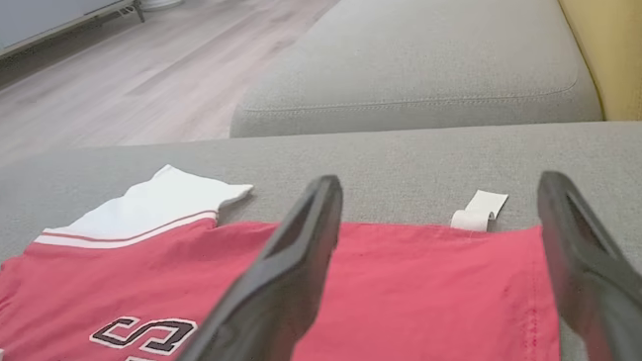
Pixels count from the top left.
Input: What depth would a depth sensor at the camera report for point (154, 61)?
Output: I'd say 2.42m.
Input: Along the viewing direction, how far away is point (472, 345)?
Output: Maybe 0.26m.
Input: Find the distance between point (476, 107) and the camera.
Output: It's about 0.64m away.
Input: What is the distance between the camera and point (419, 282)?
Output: Its depth is about 0.30m.
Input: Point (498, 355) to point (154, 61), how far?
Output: Around 2.42m, point to point.
